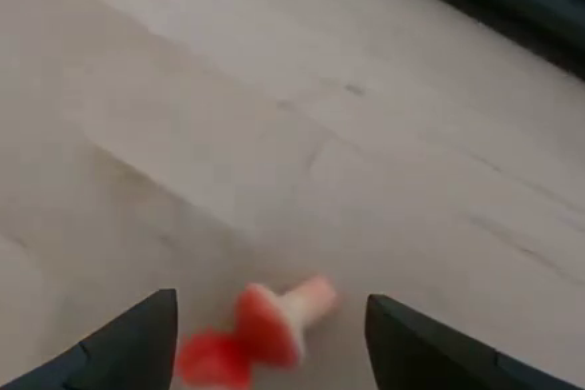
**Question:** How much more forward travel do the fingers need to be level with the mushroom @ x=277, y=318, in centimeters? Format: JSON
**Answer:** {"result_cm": 2.3}

